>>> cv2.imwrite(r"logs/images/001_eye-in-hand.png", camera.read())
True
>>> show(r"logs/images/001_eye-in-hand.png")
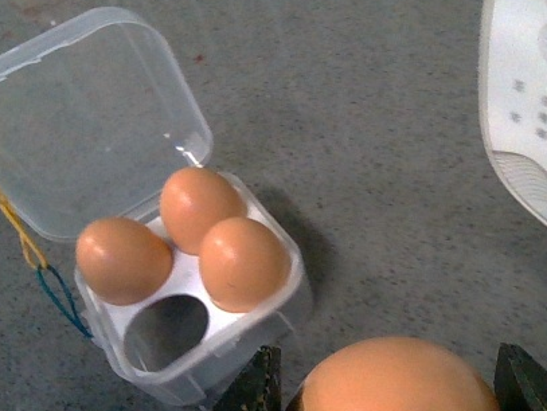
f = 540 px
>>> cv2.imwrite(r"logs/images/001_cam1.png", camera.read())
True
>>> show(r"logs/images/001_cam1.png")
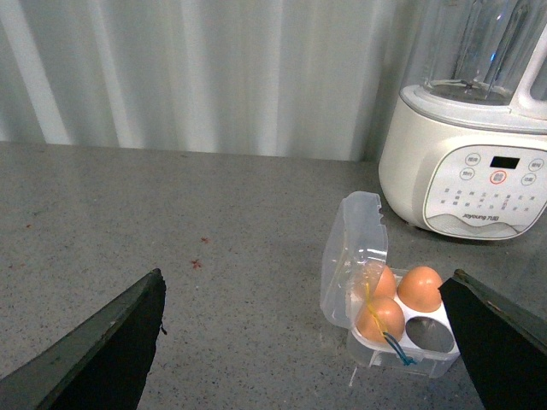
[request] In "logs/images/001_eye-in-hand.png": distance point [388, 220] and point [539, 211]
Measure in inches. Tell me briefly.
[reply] About 3.3 inches apart.
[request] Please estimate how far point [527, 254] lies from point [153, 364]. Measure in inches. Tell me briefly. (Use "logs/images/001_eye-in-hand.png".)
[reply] 7.4 inches or so.
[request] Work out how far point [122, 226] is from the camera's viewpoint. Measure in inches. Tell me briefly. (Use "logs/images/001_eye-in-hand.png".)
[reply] 10.8 inches.
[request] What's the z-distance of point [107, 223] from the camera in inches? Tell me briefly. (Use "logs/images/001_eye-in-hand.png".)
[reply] Around 10.8 inches.
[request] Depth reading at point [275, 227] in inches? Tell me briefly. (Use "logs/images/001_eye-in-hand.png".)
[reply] Approximately 10.7 inches.
